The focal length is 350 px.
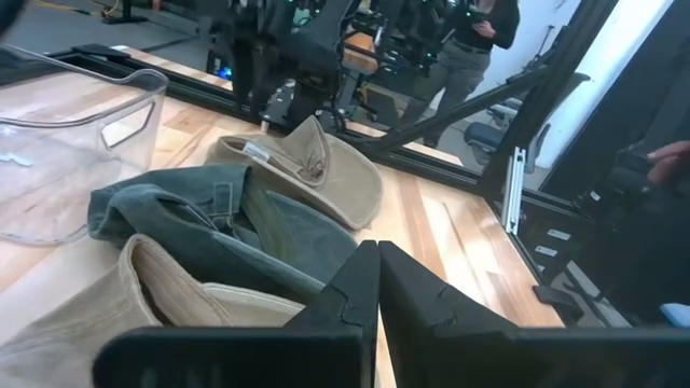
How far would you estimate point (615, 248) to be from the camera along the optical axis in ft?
7.243

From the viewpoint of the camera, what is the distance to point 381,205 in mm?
502

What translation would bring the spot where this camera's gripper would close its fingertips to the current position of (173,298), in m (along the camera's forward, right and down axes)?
(0.099, -0.115, 0.041)

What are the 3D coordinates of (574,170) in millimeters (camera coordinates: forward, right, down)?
(2494, 1632, -197)

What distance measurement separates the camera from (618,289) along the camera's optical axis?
6.904 ft

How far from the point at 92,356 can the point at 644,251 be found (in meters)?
2.621

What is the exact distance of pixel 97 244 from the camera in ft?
0.942

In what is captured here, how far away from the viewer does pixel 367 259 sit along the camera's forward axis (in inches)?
3.54

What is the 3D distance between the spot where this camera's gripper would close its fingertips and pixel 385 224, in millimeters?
353

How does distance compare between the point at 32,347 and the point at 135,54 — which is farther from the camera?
the point at 135,54

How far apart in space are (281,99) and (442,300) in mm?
604

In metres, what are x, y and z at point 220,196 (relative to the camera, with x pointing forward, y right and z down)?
(0.314, -0.114, -0.001)

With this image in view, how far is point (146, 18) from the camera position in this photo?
4145mm

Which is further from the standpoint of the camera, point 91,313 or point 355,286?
point 91,313

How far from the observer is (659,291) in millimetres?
1881

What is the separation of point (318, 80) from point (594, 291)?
242.1cm

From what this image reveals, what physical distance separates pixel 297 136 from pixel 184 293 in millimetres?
386

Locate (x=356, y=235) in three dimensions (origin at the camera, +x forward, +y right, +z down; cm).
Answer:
(41.9, 1.1, 4.5)

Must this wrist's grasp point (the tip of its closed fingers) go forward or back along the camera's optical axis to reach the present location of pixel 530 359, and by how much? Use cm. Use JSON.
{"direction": "back", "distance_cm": 7.4}

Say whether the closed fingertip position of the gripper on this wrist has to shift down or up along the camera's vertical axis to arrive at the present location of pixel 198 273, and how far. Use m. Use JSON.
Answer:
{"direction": "down", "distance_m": 0.028}

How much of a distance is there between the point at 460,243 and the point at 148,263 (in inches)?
15.48

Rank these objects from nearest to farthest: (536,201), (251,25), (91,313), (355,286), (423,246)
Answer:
(355,286)
(91,313)
(251,25)
(423,246)
(536,201)

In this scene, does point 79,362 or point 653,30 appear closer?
point 79,362

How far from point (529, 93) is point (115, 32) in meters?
4.116

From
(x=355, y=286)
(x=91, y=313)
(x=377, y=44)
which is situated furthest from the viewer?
(x=377, y=44)

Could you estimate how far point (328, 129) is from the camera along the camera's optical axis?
62.0 cm

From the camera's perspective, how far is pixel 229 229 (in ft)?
1.011
